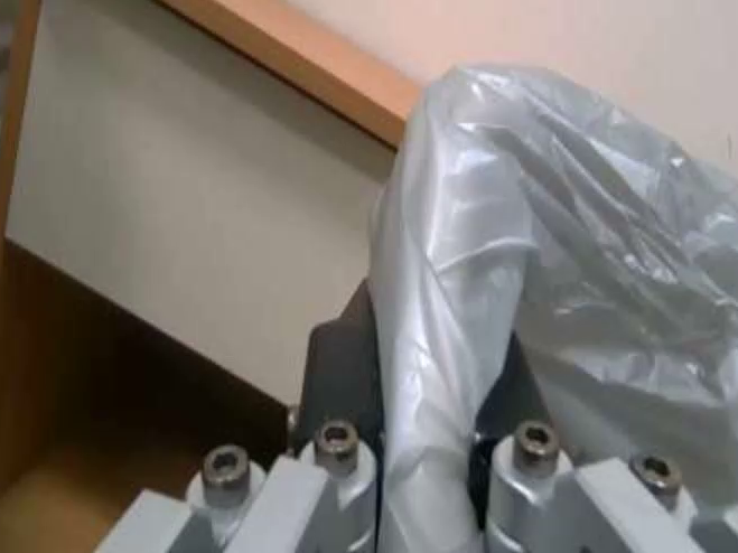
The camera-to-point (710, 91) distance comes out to 58.0 cm.
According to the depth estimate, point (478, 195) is 12.4 cm from the camera.
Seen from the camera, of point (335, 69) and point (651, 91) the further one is point (651, 91).
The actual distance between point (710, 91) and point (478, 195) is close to 57.8 cm.
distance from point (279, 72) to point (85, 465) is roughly 41.7 cm
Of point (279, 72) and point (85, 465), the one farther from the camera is point (85, 465).
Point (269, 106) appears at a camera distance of 30.6 cm.
